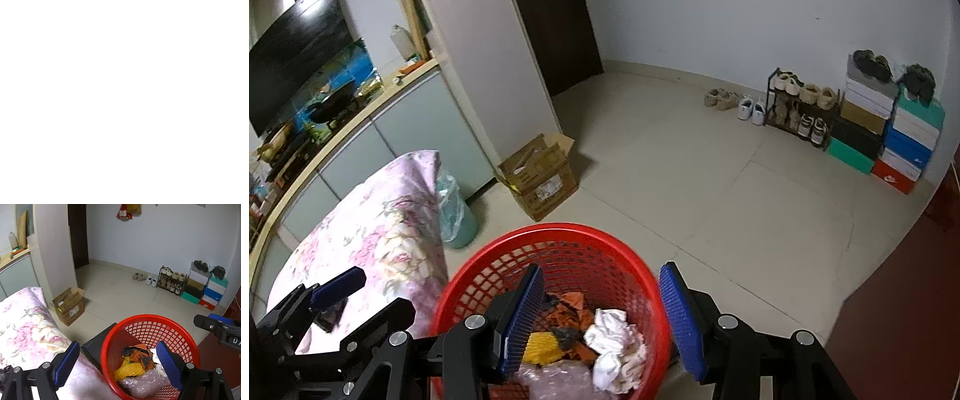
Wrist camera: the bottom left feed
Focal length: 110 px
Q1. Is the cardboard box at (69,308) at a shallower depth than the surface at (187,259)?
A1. Yes.

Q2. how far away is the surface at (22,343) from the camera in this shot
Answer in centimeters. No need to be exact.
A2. Roughly 16 cm.

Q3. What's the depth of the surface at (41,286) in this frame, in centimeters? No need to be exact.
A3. Roughly 98 cm.

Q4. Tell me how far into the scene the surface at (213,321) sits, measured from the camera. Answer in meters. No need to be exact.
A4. Roughly 0.11 m.

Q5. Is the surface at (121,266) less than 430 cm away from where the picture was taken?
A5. Yes.

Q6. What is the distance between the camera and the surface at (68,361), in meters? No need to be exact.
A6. Roughly 0.08 m.

